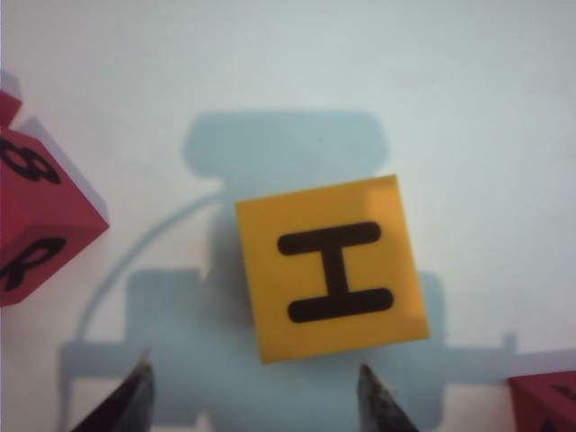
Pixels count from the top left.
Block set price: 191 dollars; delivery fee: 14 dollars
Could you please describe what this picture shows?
A yellow block with a black letter that looks like an I or a sideways H sits on a white and pale blue surface, with parts of red blocks at the edges and dark, blurry gripper tips at the bottom.
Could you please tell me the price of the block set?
191 dollars
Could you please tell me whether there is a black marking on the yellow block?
Yes, there is.
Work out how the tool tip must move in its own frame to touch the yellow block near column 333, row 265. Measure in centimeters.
right by 2.0, up by 0.6 and forward by 3.4
